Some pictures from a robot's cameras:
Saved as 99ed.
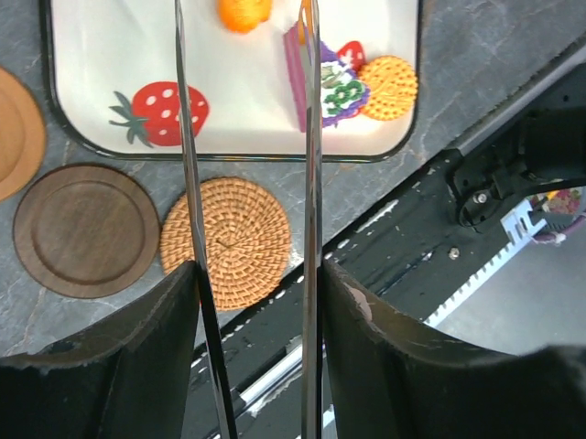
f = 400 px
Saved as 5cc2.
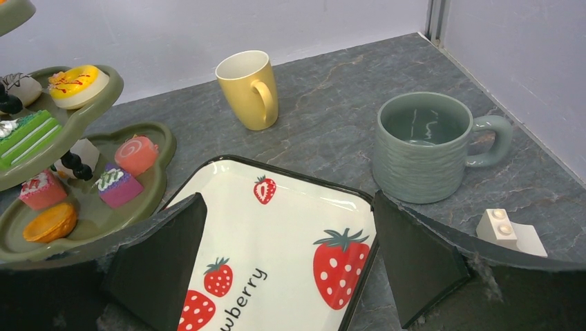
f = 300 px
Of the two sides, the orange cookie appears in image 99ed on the right.
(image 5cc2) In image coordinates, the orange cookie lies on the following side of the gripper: left.
